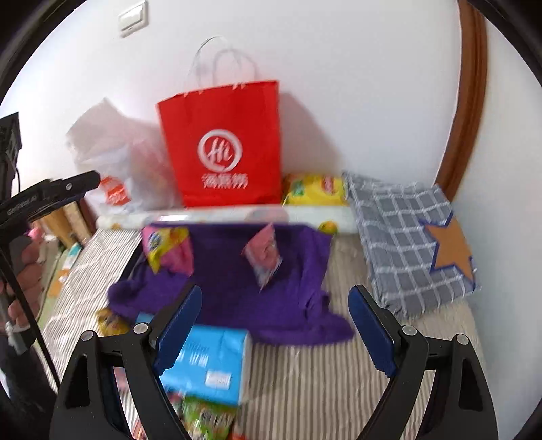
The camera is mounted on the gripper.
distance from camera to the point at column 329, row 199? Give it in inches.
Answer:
17.1 in from the camera.
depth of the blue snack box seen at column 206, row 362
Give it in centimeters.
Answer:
That's 18.1 cm.
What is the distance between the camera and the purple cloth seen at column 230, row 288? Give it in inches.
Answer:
Somewhere near 12.5 in.
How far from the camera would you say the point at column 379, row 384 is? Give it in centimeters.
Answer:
About 19.4 cm from the camera.
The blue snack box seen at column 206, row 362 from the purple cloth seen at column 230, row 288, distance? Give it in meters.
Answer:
My estimate is 0.145 m.
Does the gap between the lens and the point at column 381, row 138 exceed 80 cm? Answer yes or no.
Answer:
no
